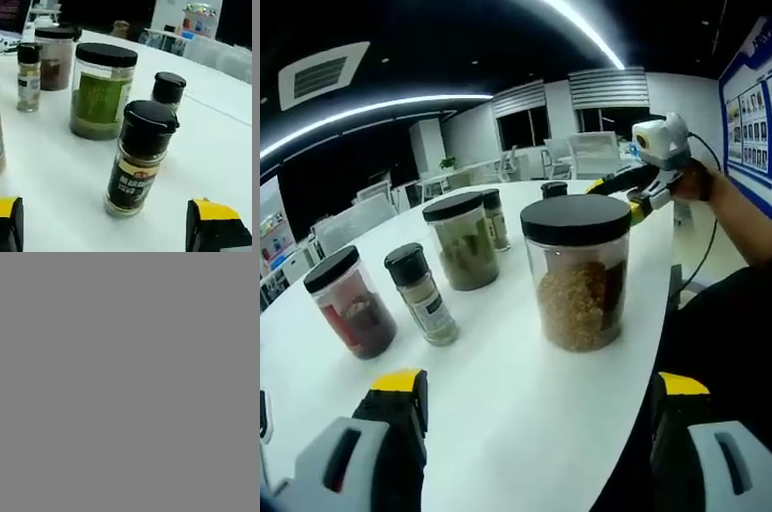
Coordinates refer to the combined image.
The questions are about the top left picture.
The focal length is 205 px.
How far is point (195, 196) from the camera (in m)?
0.206
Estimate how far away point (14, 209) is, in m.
0.087
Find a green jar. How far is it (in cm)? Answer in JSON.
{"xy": [105, 90], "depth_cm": 25.0}
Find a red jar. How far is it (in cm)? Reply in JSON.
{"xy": [55, 56], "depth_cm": 39.5}
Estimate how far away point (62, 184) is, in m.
0.203
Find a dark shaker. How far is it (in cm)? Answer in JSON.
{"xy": [142, 157], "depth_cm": 14.2}
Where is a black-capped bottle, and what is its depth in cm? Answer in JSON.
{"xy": [167, 90], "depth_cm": 23.0}
